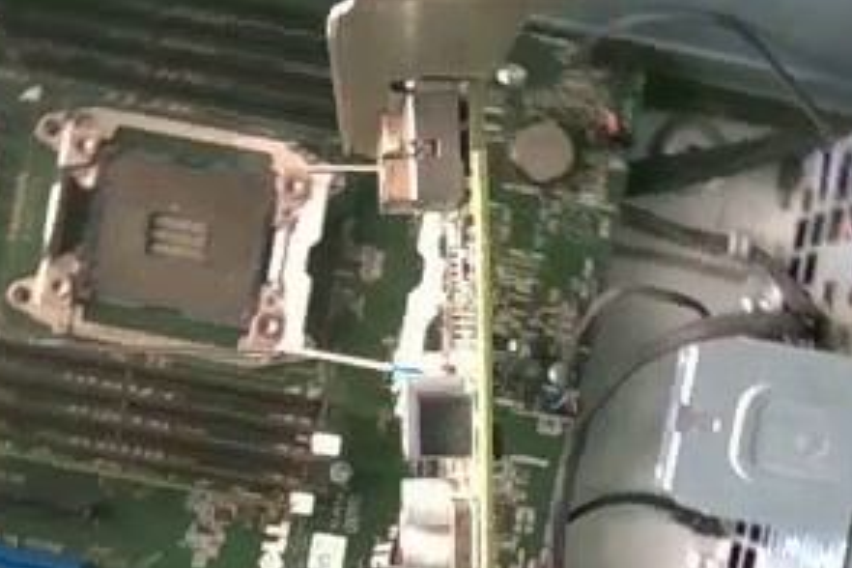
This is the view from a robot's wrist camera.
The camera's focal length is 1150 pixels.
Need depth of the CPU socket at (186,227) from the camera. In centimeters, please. 37.8 centimeters
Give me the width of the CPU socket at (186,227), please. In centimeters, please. 8.7 centimeters
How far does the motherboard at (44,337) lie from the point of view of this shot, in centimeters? 37.8 centimeters
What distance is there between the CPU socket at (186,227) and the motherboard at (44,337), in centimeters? 6.0 centimeters
